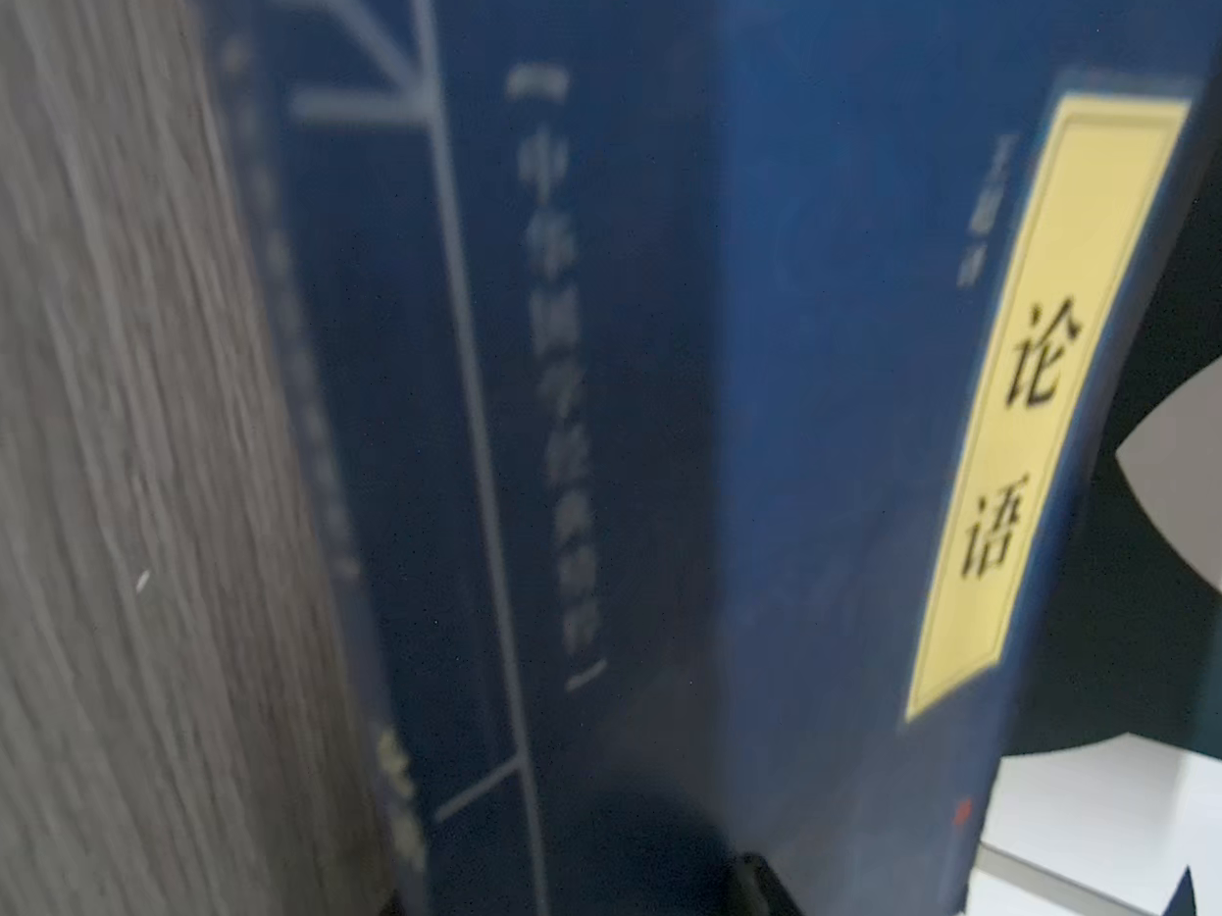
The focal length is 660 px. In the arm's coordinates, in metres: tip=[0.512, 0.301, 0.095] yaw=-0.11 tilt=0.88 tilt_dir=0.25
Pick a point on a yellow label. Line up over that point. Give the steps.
Yellow label: pixel (1109, 145)
Spot straight below the gripper: (331, 714)
Gap right in the image ≈ 0.059 m
Gap up in the image ≈ 0.097 m
Image right, in the arm's axes = (cos(yaw), sin(yaw)) = (cos(-0.11), sin(-0.11)) = (0.994, -0.110)
Image up, in the arm's axes = (-sin(yaw), cos(yaw)) = (0.110, 0.994)
Move = gap right × image right + gap up × image up = 0.059 × (0.994, -0.110) + 0.097 × (0.110, 0.994) = (0.069, 0.090) m
Target = tip + move = (0.512, 0.301) + (0.069, 0.090) = (0.581, 0.391) m
Length of the move = √(0.069² + 0.090²) = 0.113 m
Lined up before the move (within 0.02 m)? 0.113 ≥ 0.02, so no
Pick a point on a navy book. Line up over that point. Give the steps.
Navy book: pixel (711, 211)
Spot straight below the gripper: (331, 714)
Gap right in the image ≈ -0.007 m (measured in the arm's xy plane; from this camera angle, the point appears right of the landing spot)
Gap up in the image ≈ 0.081 m
Image right, in the arm's axes = (cos(yaw), sin(yaw)) = (cos(-0.11), sin(-0.11)) = (0.994, -0.110)
Image up, in the arm's axes = (-sin(yaw), cos(yaw)) = (0.110, 0.994)
Move = gap right × image right + gap up × image up = -0.007 × (0.994, -0.110) + 0.081 × (0.110, 0.994) = (0.002, 0.081) m
Target = tip + move = (0.512, 0.301) + (0.002, 0.081) = (0.514, 0.382) m
Length of the move = √(0.002² + 0.081²) = 0.081 m
Lined up before the move (within 0.02 m)? 0.081 ≥ 0.02, so no
